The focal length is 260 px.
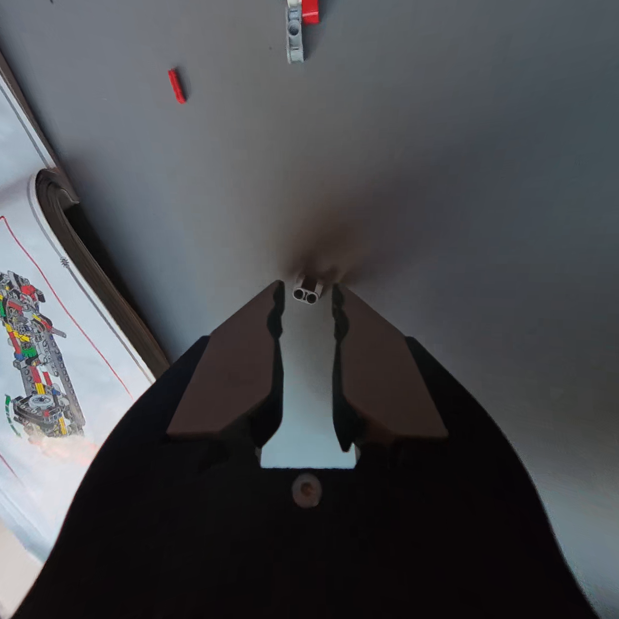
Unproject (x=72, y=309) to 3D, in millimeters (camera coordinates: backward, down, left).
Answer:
(-154, 0, 141)

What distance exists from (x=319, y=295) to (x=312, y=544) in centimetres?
11.9

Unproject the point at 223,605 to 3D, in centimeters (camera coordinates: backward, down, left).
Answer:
(-3.8, 4.3, 1.2)

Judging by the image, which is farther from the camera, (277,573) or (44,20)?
(44,20)

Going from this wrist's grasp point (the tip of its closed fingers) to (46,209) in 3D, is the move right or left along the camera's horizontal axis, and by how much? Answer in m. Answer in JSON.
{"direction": "left", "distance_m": 0.144}

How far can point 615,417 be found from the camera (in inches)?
5.96

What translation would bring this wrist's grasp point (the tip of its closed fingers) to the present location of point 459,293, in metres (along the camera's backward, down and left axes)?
(0.003, 0.006, -0.087)

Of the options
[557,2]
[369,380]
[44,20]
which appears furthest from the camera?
[44,20]

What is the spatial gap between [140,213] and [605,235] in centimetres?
26.2

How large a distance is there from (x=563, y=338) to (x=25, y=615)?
0.218 meters

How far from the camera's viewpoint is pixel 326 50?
135 millimetres

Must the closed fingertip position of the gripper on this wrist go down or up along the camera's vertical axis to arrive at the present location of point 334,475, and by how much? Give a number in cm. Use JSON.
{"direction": "down", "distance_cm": 4.8}

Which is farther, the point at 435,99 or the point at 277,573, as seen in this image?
the point at 435,99

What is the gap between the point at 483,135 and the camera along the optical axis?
13.4 cm

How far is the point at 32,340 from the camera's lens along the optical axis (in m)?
0.171

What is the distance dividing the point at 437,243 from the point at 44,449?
305 mm

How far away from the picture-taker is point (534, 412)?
15.6cm

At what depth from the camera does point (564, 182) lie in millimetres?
134

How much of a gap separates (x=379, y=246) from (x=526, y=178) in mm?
81

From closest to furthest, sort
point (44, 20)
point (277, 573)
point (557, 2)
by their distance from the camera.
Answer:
point (277, 573), point (557, 2), point (44, 20)

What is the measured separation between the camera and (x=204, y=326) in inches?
6.72

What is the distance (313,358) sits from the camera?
16.7 cm

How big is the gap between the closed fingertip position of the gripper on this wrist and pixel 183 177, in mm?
98

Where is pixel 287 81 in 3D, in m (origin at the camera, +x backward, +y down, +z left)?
(-0.140, -0.123, 0.012)

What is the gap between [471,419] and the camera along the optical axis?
0.219 feet

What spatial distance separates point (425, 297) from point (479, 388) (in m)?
0.066
